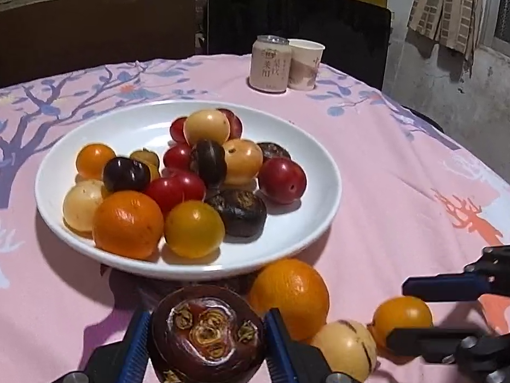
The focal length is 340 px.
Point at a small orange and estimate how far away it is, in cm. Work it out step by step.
Position in the image: (127, 221)
Opposite edges: (94, 212), (163, 234)
Apparent size = sqrt((163 - 94)^2 + (234 - 212)^2) = 72 px
Actual size ≈ 4.4 cm
Depth = focal length * actual size / apparent size = 340 * 4.4 / 72 = 20.8 cm
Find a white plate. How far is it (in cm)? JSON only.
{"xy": [127, 130], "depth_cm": 34.4}
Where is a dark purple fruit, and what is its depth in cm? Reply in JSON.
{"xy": [206, 347], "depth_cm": 10.2}
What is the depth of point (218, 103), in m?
0.37
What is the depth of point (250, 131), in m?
0.35
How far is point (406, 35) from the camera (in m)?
1.31
